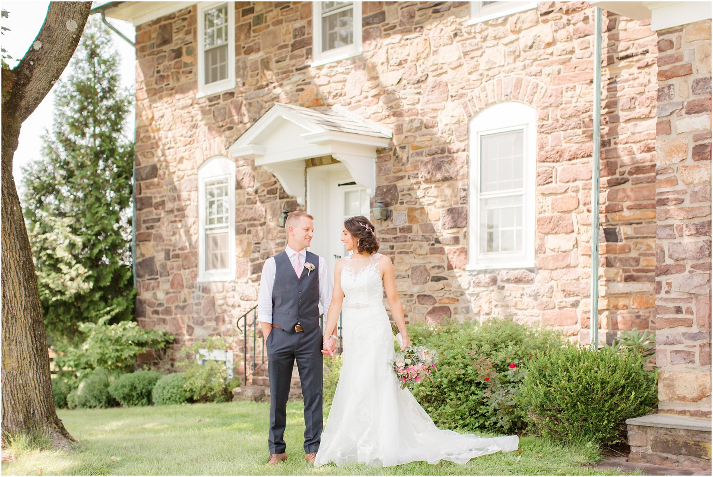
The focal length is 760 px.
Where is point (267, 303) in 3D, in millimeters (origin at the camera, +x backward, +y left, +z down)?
(-6051, 710, 515)

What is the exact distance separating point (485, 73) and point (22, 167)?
9.18 m

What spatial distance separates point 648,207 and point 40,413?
6.38 meters

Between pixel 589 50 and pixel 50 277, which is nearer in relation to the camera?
pixel 589 50

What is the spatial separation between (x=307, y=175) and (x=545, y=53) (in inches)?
163

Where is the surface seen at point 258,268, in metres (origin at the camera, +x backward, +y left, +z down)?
(-12.06, 1.56, 0.47)

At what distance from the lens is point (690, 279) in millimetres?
6133

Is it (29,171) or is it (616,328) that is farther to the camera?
(29,171)

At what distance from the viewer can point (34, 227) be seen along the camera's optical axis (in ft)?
45.1

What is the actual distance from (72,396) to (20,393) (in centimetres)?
618

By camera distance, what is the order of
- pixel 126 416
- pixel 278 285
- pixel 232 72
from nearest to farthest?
pixel 278 285 < pixel 126 416 < pixel 232 72

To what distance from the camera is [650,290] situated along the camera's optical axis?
8.02m

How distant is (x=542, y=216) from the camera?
880cm

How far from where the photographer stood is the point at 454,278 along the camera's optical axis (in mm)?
9609

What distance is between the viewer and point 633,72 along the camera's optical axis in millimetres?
8211

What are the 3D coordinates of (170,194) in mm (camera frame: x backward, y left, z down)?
(-13602, 3337, -795)

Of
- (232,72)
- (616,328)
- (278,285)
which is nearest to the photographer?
(278,285)

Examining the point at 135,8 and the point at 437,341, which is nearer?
the point at 437,341

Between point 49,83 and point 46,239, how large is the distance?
7.32 metres

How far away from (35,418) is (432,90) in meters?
6.13

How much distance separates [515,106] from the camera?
9.17m

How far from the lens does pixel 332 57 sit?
1113 centimetres

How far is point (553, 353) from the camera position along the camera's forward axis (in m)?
6.74
